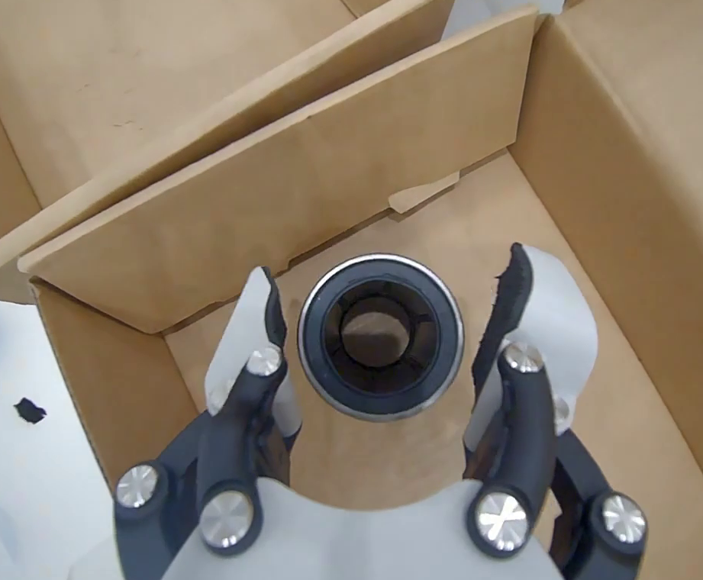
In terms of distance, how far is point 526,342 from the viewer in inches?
3.39

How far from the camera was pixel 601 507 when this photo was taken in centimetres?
6.5

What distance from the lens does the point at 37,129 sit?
20.1 cm

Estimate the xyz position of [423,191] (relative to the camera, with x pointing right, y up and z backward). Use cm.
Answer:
(3.3, 4.7, -16.9)

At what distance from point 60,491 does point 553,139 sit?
281 millimetres

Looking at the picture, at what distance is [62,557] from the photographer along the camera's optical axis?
0.184m

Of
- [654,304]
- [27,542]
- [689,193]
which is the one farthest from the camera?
[27,542]

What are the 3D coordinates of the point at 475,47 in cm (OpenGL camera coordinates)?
(4.3, 8.6, -12.0)

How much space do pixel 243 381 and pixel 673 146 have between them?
0.142 metres

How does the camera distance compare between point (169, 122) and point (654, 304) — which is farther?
point (169, 122)

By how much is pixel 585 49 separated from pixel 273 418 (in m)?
0.146

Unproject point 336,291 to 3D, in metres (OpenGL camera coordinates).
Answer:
(-0.005, 0.000, -0.108)

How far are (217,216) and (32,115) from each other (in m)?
0.161

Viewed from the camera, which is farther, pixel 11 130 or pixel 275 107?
pixel 11 130

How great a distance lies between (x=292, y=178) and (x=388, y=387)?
0.272 ft

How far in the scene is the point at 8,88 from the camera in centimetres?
20.5

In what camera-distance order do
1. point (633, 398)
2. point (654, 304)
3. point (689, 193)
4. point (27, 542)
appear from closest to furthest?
1. point (689, 193)
2. point (654, 304)
3. point (633, 398)
4. point (27, 542)

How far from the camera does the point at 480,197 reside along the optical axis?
0.566ft

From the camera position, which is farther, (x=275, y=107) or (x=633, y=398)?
(x=633, y=398)

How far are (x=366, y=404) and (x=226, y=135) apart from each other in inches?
4.02

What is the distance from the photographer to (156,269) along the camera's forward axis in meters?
0.147

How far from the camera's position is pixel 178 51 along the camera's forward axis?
0.196m

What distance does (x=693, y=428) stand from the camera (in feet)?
0.463
